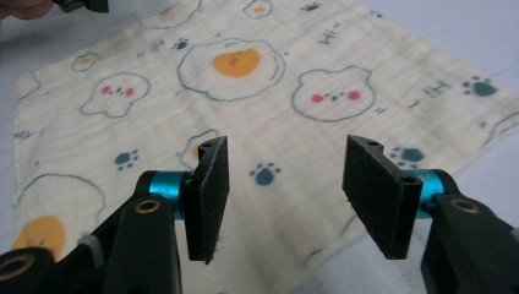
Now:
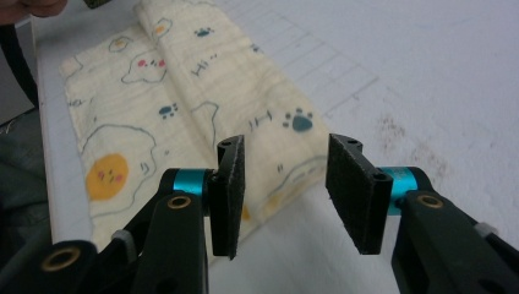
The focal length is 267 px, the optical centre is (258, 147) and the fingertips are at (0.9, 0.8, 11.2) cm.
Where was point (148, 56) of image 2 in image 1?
[115, 82]
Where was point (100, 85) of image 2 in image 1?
[55, 113]
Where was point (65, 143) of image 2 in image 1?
[3, 187]
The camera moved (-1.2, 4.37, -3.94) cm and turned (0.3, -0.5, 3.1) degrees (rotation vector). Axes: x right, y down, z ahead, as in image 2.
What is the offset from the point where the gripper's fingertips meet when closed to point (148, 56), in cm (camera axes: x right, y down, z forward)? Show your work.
Match in image 1: (115, 82)
Lens distortion: small
With the camera's turn undone = (115, 82) rotated by (-0.3, 0.5, -3.1) degrees = (115, 91)
Disparity in y = 91 - 56 = 35 px
Pixels from centre = 91 - 147 = -56 px
Depth = (focal length * move down - pixels from centre * move ahead) / disparity = (267 * 4.37 - (-56) * (-3.94)) / 35 = (1166.79 - 220.64) / 35 = 946.15 / 35 = 27.0 cm
Right of the camera = (x - centre x) * depth / focal length = (148 - 258) * 27.0 / 267 = -11.1 cm
Down from the camera = (y - centre y) * depth / focal length = (56 - 147) * 27.0 / 267 = -9.2 cm
Offset = (right, down, depth) - fingertips = (-11.1, -9.2, 27.0) - (0.9, 0.8, 11.2) = (-12.0, -10.0, 15.8) cm
If I closed now, would that point be between the fingertips? no
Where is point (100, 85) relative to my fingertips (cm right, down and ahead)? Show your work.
Match in image 1: (55, 113)
Lens distortion: small
With the camera's turn undone = (55, 113) rotated by (-0.3, 0.5, -3.1) degrees = (57, 126)
Disparity in x = 57 - 100 = -43 px
Pixels from centre = 57 - 258 = -201 px
Depth = (focal length * move right - pixels from centre * move ahead) / disparity = (267 * (-1.2) - (-201) * (-3.94)) / (-43) = (-320.4 - 791.94) / (-43) = -1112.34 / (-43) = 25.9 cm
Right of the camera ≈ -15.5 cm
Down from the camera ≈ -6.1 cm
Offset = (right, down, depth) - fingertips = (-15.5, -6.1, 25.9) - (0.9, 0.8, 11.2) = (-16.4, -6.9, 14.7) cm
If I closed now, would that point be between the fingertips? no
